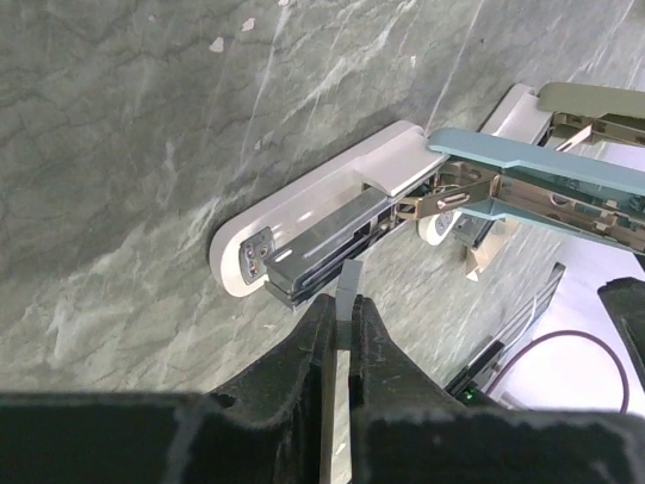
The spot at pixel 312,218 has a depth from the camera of 18 cm.
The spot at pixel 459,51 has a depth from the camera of 22 cm.
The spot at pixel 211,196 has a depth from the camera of 16 cm.
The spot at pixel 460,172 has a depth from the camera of 20 cm.
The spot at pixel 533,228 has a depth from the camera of 48 cm.
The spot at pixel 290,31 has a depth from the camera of 15 cm.
